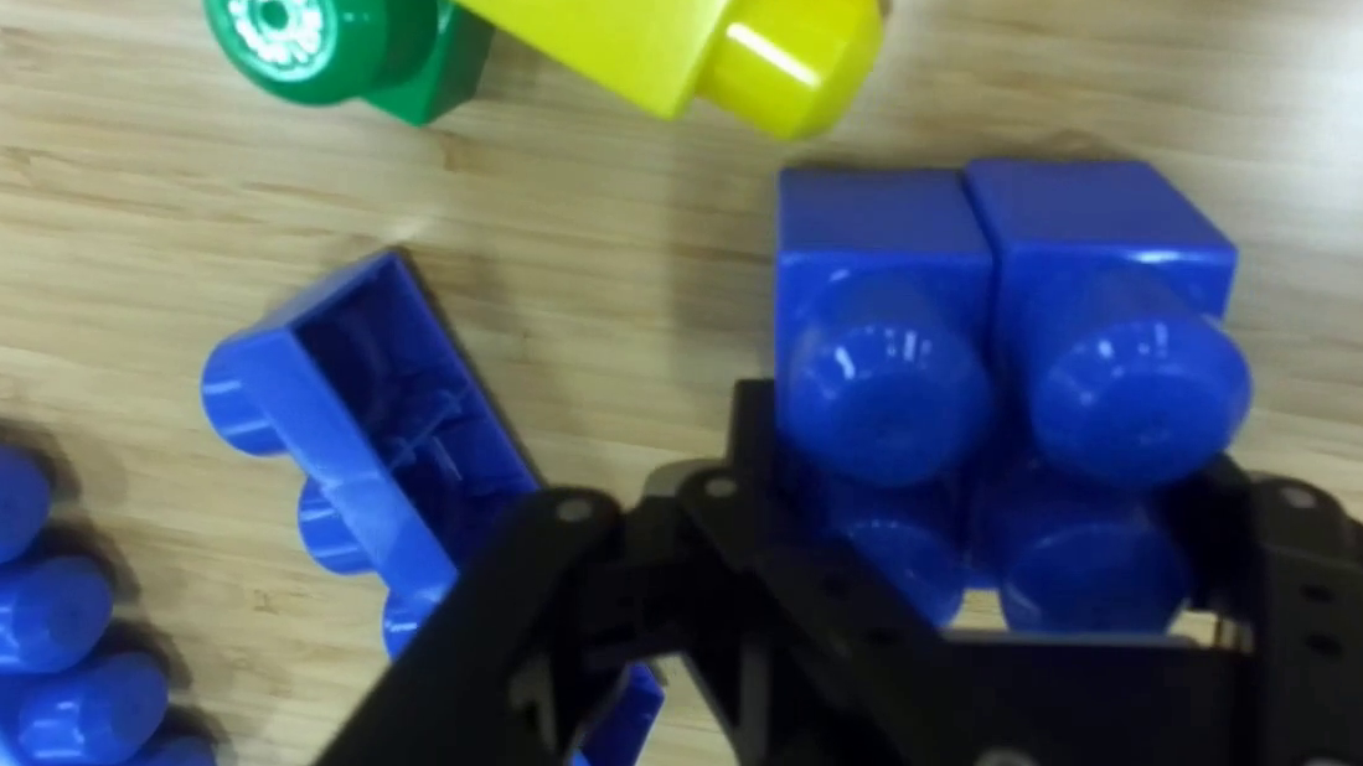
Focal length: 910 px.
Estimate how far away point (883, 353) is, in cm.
12.3
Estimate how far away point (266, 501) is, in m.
0.217
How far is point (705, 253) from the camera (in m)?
0.175
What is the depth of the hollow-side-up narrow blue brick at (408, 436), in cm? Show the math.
Actual size ~ 4.3 cm
Endpoints: (297, 505), (483, 390)
Size in the image = sqrt((483 - 297)**2 + (505 - 390)**2) = 219 px
Depth = focal length * actual size / size in the image = 910 * 4.3 / 219 = 17.9 cm
